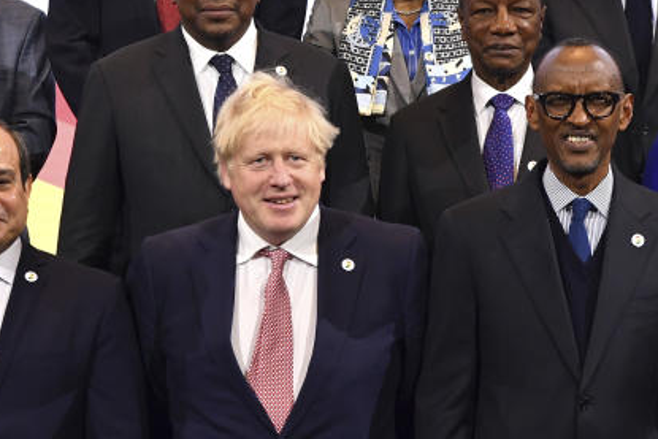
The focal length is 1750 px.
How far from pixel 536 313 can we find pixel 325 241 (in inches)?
18.3

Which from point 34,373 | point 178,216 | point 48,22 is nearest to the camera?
point 34,373

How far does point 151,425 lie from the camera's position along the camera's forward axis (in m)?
4.24

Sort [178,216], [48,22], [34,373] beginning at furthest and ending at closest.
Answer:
[48,22] > [178,216] > [34,373]

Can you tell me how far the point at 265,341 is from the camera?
12.0 feet

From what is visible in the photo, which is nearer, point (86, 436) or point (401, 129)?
point (86, 436)

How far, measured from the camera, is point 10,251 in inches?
146

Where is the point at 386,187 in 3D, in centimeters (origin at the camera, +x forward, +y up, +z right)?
(442, 8, 14)

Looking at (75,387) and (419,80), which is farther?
(419,80)

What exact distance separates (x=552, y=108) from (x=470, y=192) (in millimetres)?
580

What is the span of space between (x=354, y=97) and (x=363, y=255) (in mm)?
788

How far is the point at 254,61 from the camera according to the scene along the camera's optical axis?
14.4 feet

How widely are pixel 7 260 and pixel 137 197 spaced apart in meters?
0.63

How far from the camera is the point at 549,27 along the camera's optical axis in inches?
197

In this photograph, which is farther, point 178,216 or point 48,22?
point 48,22

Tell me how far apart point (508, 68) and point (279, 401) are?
4.15 feet

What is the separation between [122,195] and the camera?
430 centimetres

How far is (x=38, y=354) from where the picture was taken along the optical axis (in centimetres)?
360

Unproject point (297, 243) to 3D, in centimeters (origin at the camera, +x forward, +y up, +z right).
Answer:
(373, -5, -7)

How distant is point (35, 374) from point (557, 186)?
1.18 metres

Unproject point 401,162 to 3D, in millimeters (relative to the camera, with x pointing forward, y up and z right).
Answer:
(4416, 143, 182)

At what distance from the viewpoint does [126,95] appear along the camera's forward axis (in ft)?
14.1

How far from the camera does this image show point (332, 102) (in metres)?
4.32
